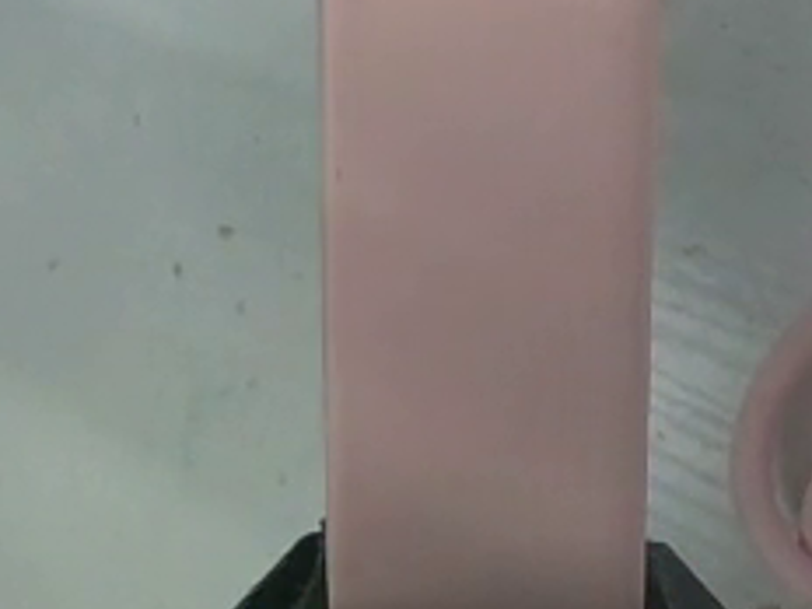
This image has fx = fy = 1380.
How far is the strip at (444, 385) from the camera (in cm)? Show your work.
Actual size: about 2.6 cm
Endpoints: (327, 385), (645, 385)
Apparent size = 645 - 327 = 318 px
Depth = focal length * actual size / apparent size = 1380 * 2.6 / 318 = 11.3 cm
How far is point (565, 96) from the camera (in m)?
0.107
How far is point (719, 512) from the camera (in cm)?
23.9
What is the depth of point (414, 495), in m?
0.113
